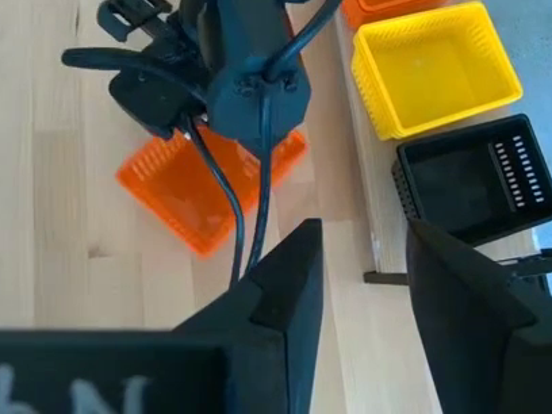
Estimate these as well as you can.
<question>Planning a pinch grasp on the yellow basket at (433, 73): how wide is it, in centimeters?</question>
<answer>About 15.9 cm</answer>
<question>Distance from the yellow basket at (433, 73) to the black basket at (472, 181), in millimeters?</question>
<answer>About 131 mm</answer>
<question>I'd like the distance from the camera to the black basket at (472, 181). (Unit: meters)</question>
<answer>About 0.491 m</answer>
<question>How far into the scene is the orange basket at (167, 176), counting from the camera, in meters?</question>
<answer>About 0.457 m</answer>
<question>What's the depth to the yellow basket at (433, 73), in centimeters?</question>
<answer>About 49.8 cm</answer>
